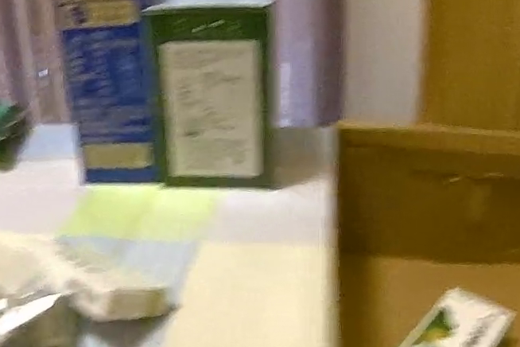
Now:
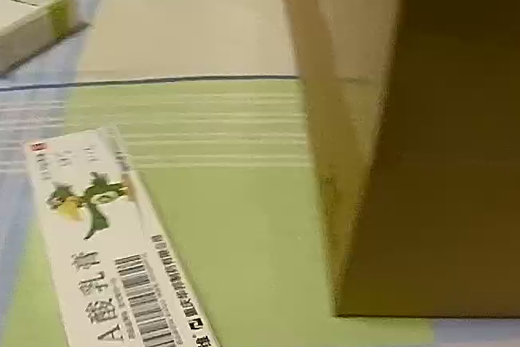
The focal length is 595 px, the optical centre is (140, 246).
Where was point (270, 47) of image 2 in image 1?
out of view
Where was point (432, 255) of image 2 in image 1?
out of view
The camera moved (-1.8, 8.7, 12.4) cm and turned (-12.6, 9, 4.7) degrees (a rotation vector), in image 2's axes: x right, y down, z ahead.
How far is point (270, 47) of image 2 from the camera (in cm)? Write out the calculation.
Match in image 1: out of view, so can't triangulate
Depth ~ 32.5 cm
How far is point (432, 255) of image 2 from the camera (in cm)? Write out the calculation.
Match in image 1: out of view, so can't triangulate
Depth ~ 16.5 cm
